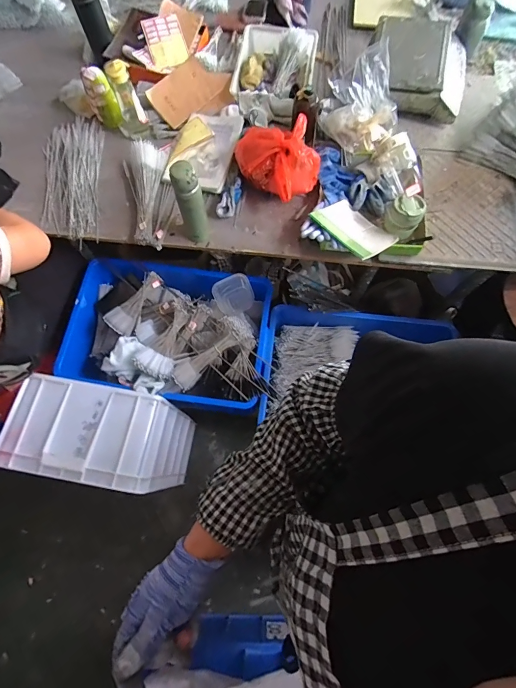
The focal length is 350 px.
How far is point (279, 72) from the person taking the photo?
1.054 meters

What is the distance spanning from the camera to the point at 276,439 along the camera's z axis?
0.404m

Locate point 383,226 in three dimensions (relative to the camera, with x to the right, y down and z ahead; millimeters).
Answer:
(323, -301, 897)

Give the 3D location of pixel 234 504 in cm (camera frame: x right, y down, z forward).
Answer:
(-2.7, 18.0, 39.2)

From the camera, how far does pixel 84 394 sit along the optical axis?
0.916 meters

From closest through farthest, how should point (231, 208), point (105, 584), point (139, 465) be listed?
1. point (139, 465)
2. point (231, 208)
3. point (105, 584)

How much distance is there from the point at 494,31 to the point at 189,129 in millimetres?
988

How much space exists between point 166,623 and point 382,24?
144.6cm

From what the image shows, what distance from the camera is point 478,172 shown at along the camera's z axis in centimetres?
98.5

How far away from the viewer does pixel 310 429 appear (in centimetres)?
39.8

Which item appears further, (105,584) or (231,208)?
(105,584)

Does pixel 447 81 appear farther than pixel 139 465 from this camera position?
Yes

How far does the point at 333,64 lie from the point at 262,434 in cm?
121.0

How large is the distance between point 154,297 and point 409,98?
0.933m

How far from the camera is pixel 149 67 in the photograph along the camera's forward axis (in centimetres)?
103.5

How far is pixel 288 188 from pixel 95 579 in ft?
4.704

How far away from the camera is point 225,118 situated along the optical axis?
1.006 metres

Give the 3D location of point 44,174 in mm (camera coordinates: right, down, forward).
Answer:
(-614, -488, 1007)

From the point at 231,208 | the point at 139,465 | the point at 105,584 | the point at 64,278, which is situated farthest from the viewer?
the point at 105,584

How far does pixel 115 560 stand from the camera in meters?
1.248

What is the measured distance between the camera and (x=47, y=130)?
1.048 metres

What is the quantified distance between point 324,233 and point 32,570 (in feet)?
4.904

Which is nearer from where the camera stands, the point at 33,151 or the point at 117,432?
the point at 117,432
